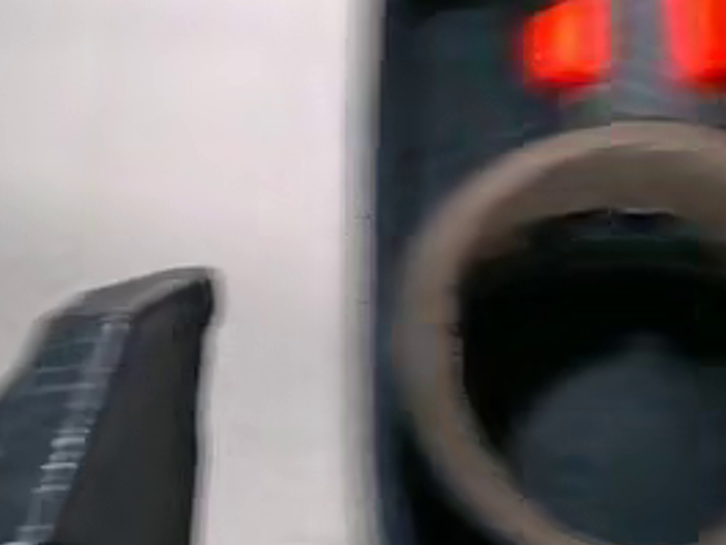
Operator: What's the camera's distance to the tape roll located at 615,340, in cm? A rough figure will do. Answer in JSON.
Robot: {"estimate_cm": 13}
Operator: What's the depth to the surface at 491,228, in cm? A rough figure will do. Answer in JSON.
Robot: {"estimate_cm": 12}
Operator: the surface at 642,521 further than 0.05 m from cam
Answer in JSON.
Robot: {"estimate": true}
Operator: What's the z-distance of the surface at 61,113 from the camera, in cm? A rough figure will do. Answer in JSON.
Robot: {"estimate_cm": 17}
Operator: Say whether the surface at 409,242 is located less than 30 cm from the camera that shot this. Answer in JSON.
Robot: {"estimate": true}
